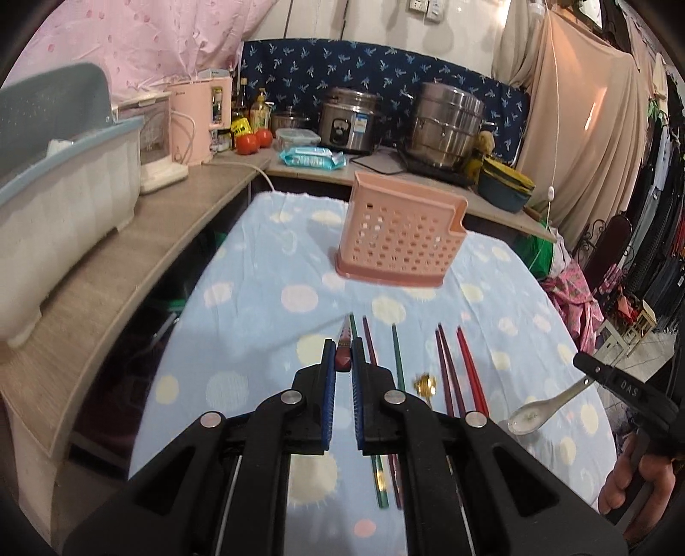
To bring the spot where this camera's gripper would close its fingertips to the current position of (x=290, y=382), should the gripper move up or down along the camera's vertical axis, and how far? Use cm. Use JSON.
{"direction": "down", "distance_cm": 7.4}

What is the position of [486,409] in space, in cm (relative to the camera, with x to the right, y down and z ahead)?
(17.3, 16.0, 25.4)

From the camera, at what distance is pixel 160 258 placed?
293mm

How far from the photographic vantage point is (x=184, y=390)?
217 mm

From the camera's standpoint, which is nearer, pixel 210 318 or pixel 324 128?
pixel 210 318

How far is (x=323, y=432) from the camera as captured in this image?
0.064m

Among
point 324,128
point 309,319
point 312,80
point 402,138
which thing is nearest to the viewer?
point 309,319

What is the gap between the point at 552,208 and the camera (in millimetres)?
1106

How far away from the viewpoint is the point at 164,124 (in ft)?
1.519

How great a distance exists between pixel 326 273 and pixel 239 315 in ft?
0.477

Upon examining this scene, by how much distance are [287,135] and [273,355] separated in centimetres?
80.0

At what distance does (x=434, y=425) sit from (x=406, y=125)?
1.345 metres

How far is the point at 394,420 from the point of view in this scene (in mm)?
68

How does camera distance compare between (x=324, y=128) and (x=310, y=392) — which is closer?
(x=310, y=392)

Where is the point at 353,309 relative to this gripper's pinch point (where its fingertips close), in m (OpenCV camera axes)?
(0.015, 0.007, 0.219)

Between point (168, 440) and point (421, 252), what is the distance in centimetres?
40.1

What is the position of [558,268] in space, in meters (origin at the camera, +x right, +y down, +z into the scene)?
(0.964, -0.039, 0.890)

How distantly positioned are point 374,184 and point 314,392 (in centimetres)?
33.5

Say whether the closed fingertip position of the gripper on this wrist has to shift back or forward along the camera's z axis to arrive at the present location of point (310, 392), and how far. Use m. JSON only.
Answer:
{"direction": "back", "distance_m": 0.050}

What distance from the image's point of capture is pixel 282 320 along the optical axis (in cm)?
31.3

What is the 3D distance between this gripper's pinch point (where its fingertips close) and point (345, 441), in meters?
0.148

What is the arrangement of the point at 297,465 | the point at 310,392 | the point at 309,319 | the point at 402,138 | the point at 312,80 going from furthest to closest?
the point at 402,138
the point at 312,80
the point at 309,319
the point at 297,465
the point at 310,392

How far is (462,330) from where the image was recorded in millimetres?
356

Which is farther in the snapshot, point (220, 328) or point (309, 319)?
point (309, 319)

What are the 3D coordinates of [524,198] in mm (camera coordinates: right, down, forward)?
(673, -294, 775)

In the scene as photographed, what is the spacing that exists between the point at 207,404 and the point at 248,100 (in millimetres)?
1194

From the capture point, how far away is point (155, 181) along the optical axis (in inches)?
17.03
